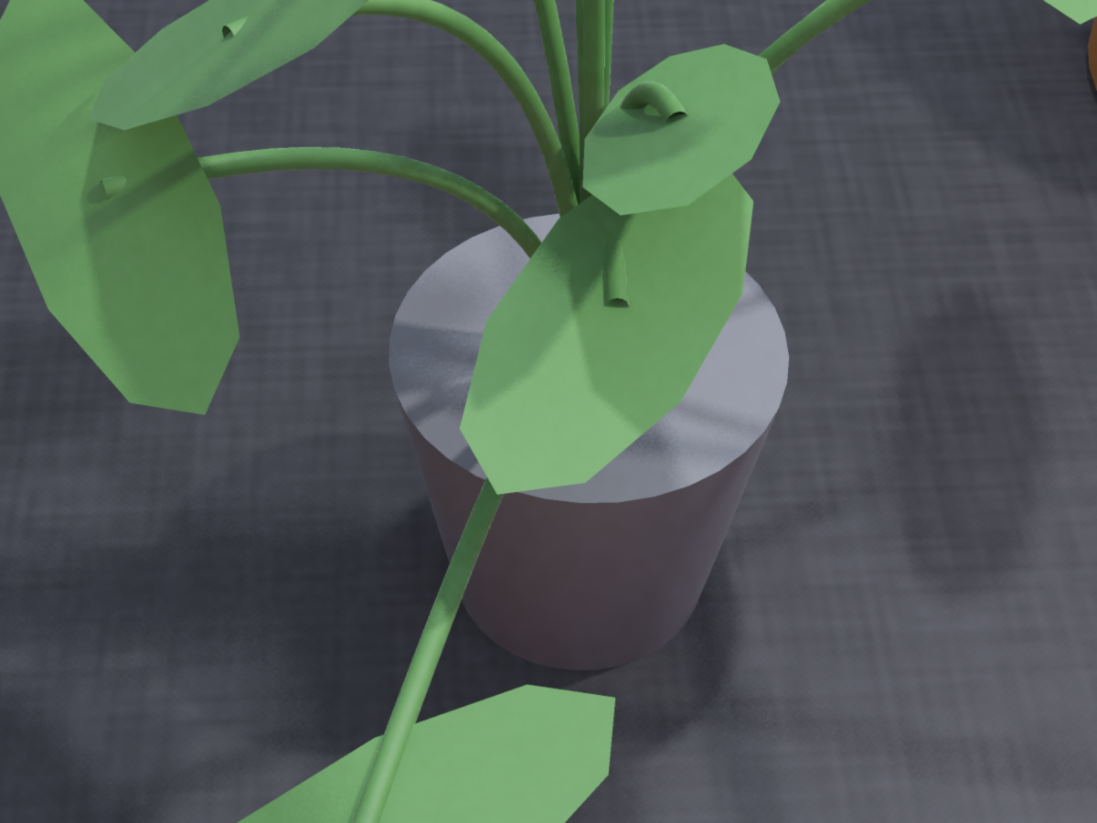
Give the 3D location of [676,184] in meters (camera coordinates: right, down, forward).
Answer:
(0.020, -0.035, 0.311)

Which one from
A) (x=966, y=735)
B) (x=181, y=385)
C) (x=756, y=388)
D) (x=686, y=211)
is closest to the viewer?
(x=181, y=385)

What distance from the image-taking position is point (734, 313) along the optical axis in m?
0.449

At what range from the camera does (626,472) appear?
418mm

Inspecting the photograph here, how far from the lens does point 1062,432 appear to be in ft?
1.744

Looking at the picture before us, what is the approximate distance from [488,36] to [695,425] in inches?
4.23

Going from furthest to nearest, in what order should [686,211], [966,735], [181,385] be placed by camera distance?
[966,735], [686,211], [181,385]

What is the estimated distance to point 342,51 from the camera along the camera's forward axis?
2.078 ft

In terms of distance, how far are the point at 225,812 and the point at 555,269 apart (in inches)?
6.80

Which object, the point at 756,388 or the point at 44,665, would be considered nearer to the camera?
the point at 756,388

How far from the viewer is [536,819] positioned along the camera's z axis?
30.1cm

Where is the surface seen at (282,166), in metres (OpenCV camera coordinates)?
(-0.048, -0.044, 0.364)

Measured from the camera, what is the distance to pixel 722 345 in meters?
0.442

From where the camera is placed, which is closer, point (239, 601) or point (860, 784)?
point (860, 784)

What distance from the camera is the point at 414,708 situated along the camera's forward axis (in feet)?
1.037

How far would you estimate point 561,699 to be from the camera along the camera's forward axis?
1.036ft

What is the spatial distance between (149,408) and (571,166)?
0.174 metres

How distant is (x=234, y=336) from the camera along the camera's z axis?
33.6 cm

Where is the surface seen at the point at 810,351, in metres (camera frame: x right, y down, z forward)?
(0.071, -0.016, 0.550)

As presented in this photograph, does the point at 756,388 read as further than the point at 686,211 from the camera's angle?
Yes

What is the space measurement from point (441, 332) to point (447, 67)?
20.6cm

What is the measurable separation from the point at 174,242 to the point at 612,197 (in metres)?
0.079

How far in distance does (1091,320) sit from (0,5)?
35.2cm
